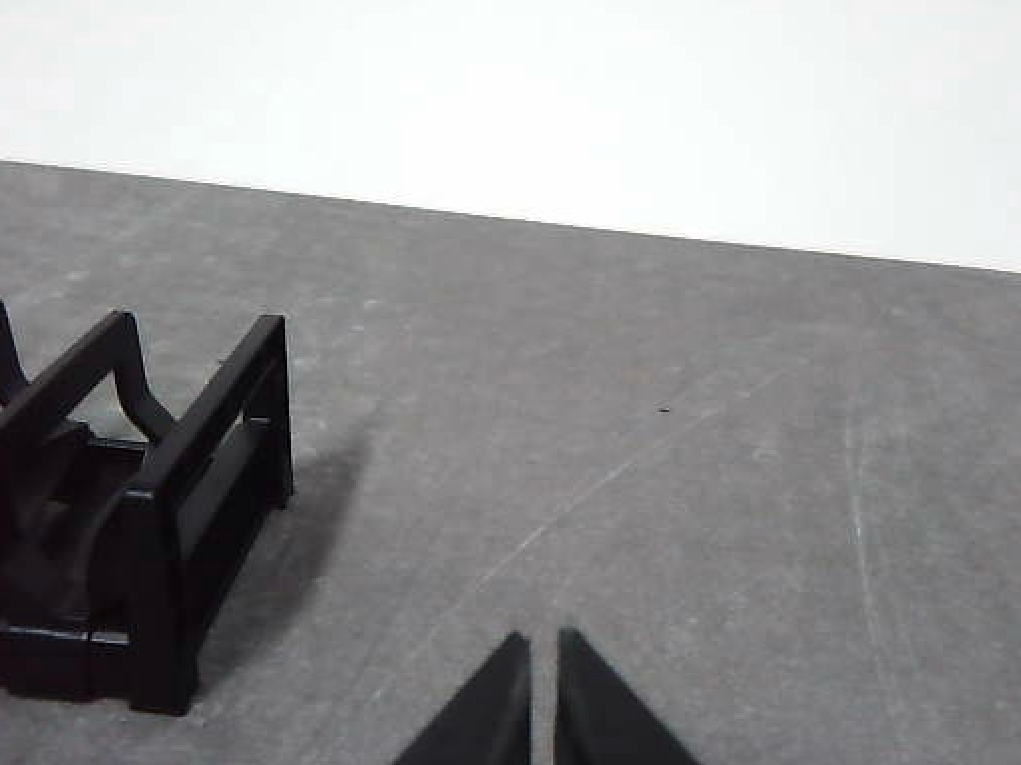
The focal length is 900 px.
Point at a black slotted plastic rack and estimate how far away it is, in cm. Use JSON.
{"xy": [23, 523], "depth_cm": 25.8}
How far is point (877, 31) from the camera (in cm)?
64.2
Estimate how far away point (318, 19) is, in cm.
64.5
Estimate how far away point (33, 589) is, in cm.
25.8
